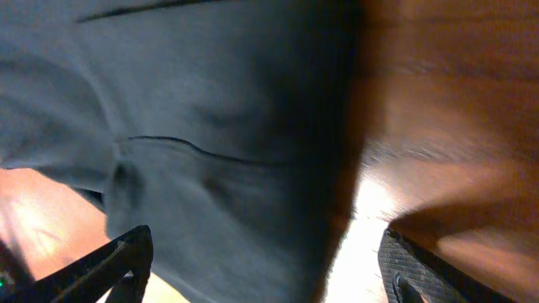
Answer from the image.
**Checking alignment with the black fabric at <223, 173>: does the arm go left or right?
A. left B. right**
A

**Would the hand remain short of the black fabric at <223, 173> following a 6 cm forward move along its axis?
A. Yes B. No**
B

